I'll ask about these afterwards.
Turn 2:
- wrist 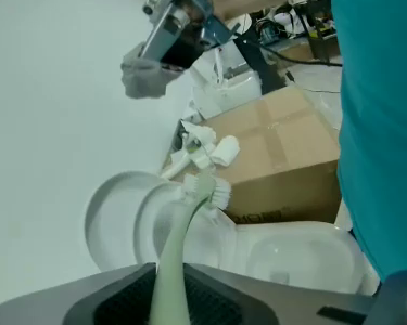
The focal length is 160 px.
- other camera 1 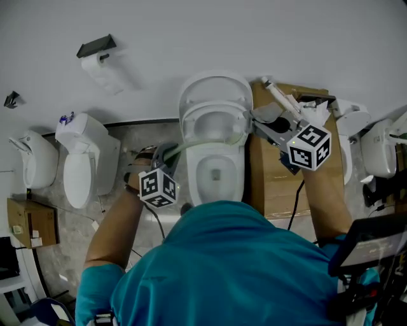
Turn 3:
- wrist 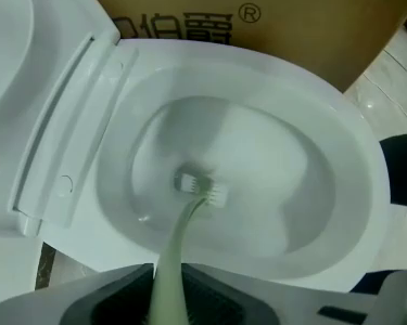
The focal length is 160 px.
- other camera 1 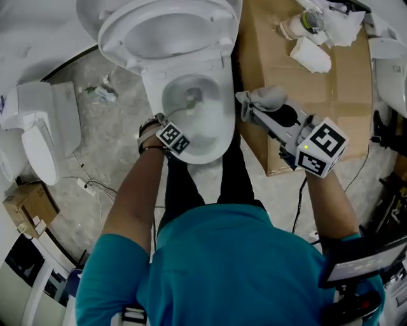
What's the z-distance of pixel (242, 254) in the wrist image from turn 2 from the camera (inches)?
23.8 in
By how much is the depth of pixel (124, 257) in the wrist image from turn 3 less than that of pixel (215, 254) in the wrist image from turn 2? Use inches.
14.9 in
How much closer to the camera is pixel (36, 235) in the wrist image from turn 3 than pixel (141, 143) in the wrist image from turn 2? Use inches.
26.0 in
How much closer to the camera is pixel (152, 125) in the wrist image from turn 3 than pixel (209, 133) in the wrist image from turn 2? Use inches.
22.7 in
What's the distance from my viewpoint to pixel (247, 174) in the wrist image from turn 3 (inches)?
12.8 in
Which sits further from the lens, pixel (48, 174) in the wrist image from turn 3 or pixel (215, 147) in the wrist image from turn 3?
pixel (215, 147) in the wrist image from turn 3
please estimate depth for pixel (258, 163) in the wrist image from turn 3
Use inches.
12.9 in
